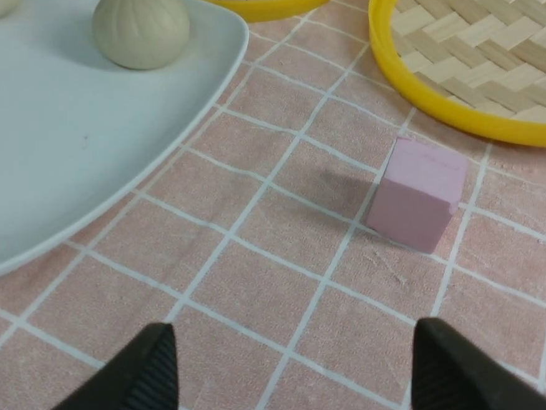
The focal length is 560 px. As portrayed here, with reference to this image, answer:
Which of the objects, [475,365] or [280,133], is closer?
[475,365]

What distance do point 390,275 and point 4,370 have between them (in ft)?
0.529

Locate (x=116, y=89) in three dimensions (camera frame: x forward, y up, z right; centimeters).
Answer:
(31.0, 6.3, -8.5)

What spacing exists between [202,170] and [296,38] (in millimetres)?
145

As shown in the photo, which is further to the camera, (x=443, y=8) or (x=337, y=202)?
(x=443, y=8)

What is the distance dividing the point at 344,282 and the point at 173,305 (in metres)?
0.075

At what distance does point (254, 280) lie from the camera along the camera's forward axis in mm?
243

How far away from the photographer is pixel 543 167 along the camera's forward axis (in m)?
0.325

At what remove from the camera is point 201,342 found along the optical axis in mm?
220

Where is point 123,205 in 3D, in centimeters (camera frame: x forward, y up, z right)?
(26.1, 0.0, -6.9)

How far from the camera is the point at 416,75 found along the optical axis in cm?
36.1

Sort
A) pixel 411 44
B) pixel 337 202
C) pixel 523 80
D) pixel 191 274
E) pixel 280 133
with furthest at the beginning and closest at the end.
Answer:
pixel 411 44, pixel 523 80, pixel 280 133, pixel 337 202, pixel 191 274

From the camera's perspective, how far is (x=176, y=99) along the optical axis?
31.0 cm

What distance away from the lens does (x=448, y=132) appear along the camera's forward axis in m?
0.335

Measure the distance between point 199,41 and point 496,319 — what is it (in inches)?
8.78

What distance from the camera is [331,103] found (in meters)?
0.331

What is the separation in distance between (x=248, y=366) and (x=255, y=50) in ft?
0.703

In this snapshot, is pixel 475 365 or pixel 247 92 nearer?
pixel 475 365

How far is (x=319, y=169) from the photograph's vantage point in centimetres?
29.8

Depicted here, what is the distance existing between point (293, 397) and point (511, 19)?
12.35 inches

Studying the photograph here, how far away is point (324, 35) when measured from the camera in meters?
0.390

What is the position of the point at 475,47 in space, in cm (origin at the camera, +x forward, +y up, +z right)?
(38.2, 10.5, 13.5)

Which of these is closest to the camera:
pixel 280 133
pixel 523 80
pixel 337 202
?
pixel 337 202
